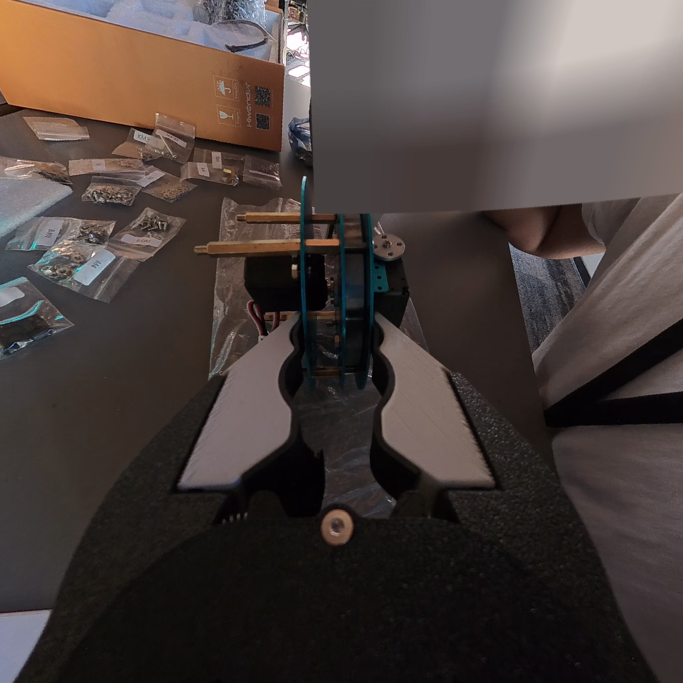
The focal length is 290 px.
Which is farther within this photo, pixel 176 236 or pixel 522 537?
pixel 176 236

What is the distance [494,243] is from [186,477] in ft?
1.397

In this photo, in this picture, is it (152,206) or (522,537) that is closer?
(522,537)

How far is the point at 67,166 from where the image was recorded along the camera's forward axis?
0.273 meters

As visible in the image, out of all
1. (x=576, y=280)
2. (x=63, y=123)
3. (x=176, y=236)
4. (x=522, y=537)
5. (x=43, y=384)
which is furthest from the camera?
(x=576, y=280)

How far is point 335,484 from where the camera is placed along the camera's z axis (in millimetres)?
170

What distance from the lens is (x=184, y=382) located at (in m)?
0.184

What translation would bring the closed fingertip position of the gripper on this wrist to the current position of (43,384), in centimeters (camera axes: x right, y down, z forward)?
(-17.2, 3.9, 1.3)

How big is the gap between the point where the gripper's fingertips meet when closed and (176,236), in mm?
193

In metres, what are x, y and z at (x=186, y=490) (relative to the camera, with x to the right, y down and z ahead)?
(-0.033, 0.032, 0.061)

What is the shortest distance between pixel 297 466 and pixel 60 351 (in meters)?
0.193

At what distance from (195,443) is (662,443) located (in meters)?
0.244

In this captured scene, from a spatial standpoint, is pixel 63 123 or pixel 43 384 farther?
pixel 63 123

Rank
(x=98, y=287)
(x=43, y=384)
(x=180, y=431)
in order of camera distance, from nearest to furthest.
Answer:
(x=180, y=431) < (x=43, y=384) < (x=98, y=287)

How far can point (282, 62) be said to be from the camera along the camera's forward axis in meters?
0.354

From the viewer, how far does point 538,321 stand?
5.102 feet

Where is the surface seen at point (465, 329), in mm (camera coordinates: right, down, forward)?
(119, -12, 273)

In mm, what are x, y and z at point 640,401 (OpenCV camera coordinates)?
(186, 38, 178)

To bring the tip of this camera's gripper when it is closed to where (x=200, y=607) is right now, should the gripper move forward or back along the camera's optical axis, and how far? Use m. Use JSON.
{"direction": "back", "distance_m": 0.110}

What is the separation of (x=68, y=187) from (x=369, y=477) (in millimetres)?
348

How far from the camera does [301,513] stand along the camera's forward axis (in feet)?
0.516

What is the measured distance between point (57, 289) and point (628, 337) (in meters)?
0.405

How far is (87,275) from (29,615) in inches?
7.45

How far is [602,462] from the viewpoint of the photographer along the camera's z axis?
191 mm

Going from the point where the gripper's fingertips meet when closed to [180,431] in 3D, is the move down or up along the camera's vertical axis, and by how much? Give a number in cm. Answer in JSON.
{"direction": "down", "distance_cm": 3.8}

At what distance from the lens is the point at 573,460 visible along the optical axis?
208 millimetres

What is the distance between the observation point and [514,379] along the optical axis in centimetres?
25.2
